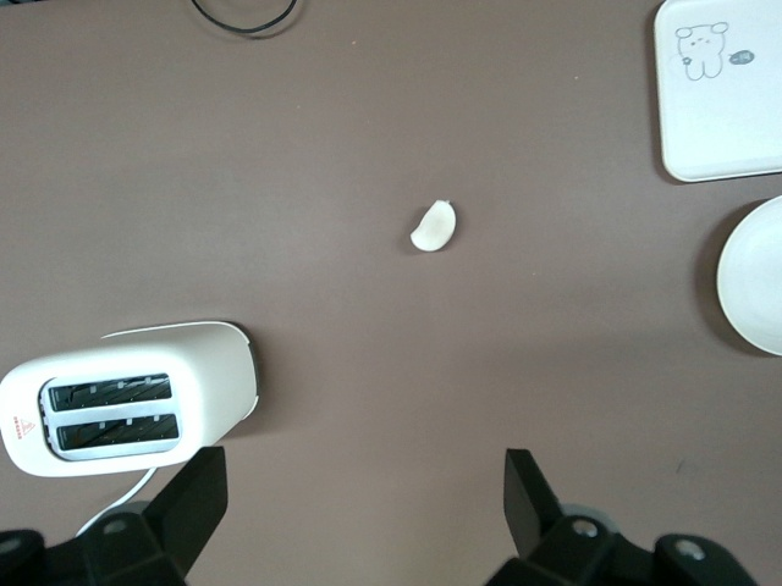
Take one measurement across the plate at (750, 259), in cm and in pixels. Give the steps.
True size ≈ 15.4 cm
Edge pixels: (749, 214), (749, 341)
Size in the image = 341 − 214 = 127 px
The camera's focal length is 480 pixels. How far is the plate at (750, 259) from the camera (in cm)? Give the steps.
Distance from the camera = focal length × true size / size in the image = 480 × 15.4 / 127 = 58.2 cm
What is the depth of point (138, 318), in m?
0.628
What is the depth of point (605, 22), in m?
0.568
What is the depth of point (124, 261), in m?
0.622
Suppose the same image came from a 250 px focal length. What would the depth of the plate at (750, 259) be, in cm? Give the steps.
Distance from the camera = focal length × true size / size in the image = 250 × 15.4 / 127 = 30.3 cm
